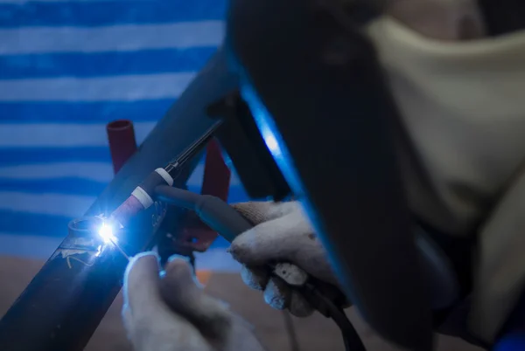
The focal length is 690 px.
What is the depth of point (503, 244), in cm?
45.6
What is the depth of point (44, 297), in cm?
60.0
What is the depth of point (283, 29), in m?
0.417
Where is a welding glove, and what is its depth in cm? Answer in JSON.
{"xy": [283, 249], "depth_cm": 54.7}
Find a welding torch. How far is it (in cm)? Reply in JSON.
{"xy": [159, 179], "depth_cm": 65.6}
